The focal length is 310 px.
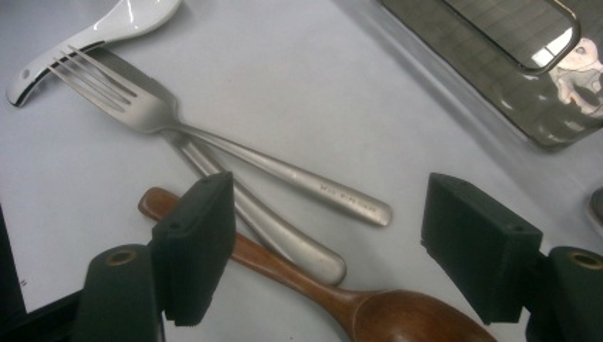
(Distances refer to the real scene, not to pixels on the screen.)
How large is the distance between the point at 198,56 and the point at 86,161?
0.092 m

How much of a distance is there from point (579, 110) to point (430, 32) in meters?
0.085

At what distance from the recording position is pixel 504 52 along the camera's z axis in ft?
0.486

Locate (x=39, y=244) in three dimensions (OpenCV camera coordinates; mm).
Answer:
(-136, 38, 160)

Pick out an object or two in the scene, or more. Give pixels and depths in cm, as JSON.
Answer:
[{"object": "brown wooden spoon", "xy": [334, 299], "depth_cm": 13.2}]

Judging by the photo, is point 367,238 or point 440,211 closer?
point 440,211

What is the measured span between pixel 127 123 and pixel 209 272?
0.135 metres

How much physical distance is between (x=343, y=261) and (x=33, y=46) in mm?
247

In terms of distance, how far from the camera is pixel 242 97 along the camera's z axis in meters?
0.185

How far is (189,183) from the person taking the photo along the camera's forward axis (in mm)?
167

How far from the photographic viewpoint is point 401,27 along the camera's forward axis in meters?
0.198

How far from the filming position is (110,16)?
7.98 inches

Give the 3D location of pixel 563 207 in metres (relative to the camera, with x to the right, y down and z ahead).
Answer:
(0.131, 0.018, 0.152)

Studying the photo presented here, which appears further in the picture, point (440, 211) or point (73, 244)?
point (73, 244)

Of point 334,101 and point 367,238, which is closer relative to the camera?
point 367,238

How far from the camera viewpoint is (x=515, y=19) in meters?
0.142

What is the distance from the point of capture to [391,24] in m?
0.199

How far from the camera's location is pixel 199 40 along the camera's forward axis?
0.203 m
